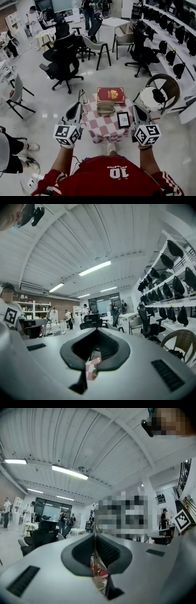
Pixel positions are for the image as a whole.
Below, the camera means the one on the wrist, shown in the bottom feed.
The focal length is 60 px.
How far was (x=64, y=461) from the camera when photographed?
1378 mm

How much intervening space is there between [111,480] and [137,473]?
1041mm

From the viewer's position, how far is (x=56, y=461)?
1.311 m

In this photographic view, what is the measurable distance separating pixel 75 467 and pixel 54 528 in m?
1.932

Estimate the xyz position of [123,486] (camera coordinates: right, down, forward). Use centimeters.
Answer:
(102.0, -79.1, 218.6)

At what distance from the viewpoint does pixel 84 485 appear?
2756mm

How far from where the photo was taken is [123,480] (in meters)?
2.192

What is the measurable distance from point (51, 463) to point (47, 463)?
163 millimetres

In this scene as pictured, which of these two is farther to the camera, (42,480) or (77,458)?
(42,480)

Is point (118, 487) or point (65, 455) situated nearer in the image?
point (65, 455)

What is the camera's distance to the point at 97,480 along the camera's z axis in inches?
90.68

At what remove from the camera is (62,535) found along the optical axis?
1.566 meters

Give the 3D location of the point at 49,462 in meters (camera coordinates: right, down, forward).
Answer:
(-1.618, -1.505, 1.279)

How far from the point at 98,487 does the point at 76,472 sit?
150.4 centimetres

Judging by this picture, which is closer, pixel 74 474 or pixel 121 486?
pixel 74 474

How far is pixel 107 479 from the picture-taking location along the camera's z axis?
2.249 meters

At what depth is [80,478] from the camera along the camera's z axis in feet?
7.380

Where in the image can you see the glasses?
(94,560)
